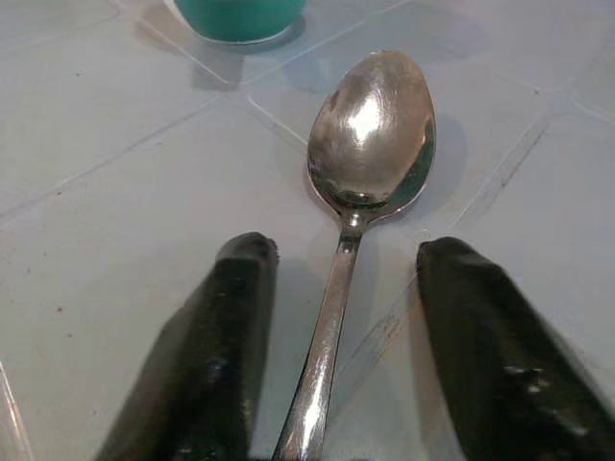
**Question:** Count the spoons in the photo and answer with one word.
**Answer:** One

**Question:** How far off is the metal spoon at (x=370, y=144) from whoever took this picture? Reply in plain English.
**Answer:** In this image, the depth of the metal spoon at (x=370, y=144) is roughly 12.3 cm.

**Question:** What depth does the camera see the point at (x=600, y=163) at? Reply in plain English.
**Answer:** The distance between the camera and the point at (x=600, y=163) comes out to 14.5 cm.

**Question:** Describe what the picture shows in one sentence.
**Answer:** A shiny metal spoon lies on a pale, scuffed surface between two dark gripper fingers, with part of a teal object visible at the top edge.

